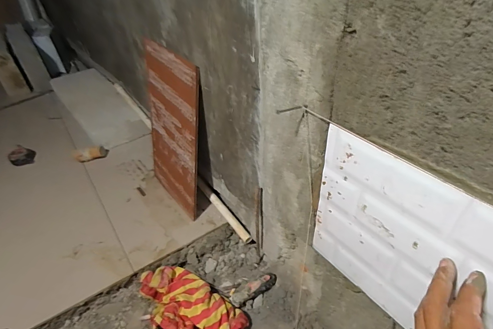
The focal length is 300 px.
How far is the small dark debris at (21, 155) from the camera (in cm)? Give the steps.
Endpoints: (7, 155), (36, 155)
Actual size ≈ 9.5 cm
Size in the image = 36 - 7 = 29 px
Distance from the camera = focal length · actual size / size in the image = 300 · 9.5 / 29 = 98.3 cm
